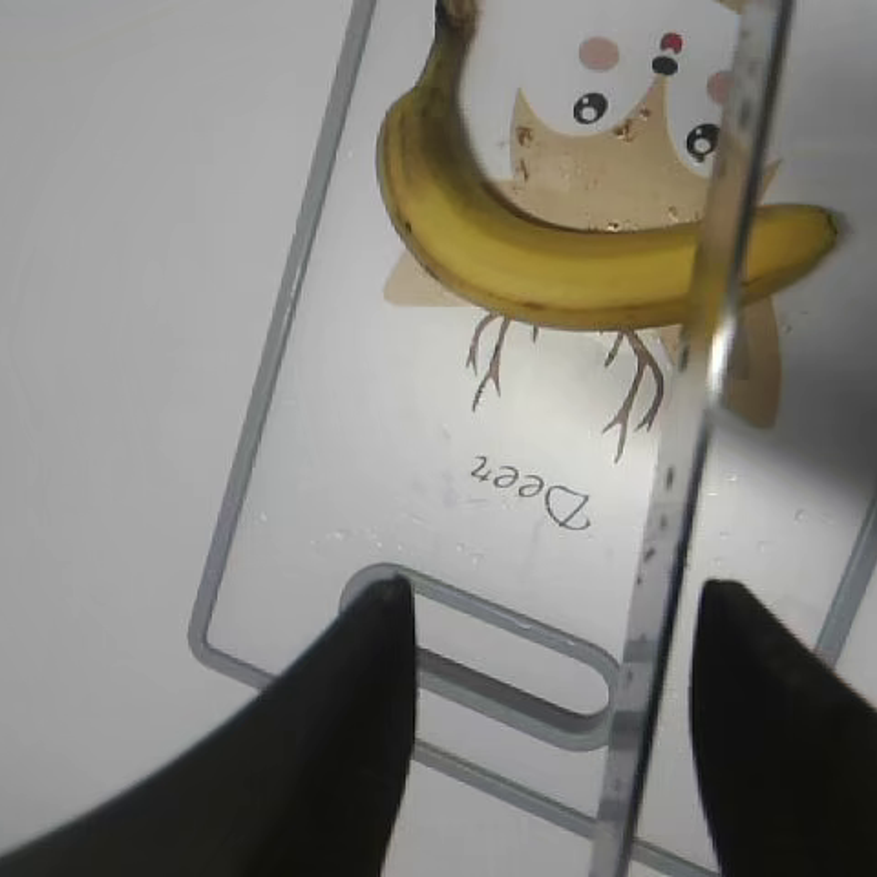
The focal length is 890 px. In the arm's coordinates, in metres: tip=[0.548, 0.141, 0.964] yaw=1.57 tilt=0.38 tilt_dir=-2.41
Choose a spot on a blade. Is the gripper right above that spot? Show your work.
Blade: pixel (609, 845)
Going straight down, the gripper lands at: (686, 463)
Error right in the picture: about -0.026 m
Error up in the picture: about -0.142 m
Picture right, in the arm's axes = (cos(yaw), sin(yaw)) = (cos(1.57), sin(1.57)) = (0.001, 1.000)
Picture up, in the arm's axes = (-sin(yaw), cos(yaw)) = (-1.000, 0.001)
Move = error right * picture right + error up * picture up = -0.026 * (0.001, 1.000) + (-0.142) * (-1.000, 0.001) = (0.142, -0.026) m
New position = tip + move = (0.548, 0.141) + (0.142, -0.026) = (0.690, 0.115) m
Distance to move = sqrt(0.142^2 + (-0.026)^2) = 0.144 m
Lined up (within 0.02 m)? 0.144 >= 0.02, so no
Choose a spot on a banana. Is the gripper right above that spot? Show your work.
Banana: pixel (536, 273)
Going straight down, the gripper lands at: (686, 463)
Error right in the picture: about -0.044 m
Error up in the picture: about 0.062 m
Picture right, in the arm's axes = (cos(yaw), sin(yaw)) = (cos(1.57), sin(1.57)) = (0.001, 1.000)
Picture up, in the arm's axes = (-sin(yaw), cos(yaw)) = (-1.000, 0.001)
Move = error right * picture right + error up * picture up = -0.044 * (0.001, 1.000) + 0.062 * (-1.000, 0.001) = (-0.062, -0.044) m
New position = tip + move = (0.548, 0.141) + (-0.062, -0.044) = (0.486, 0.097) m
Distance to move = sqrt((-0.062)^2 + (-0.044)^2) = 0.076 m
Lined up (within 0.02 m)? 0.076 >= 0.02, so no
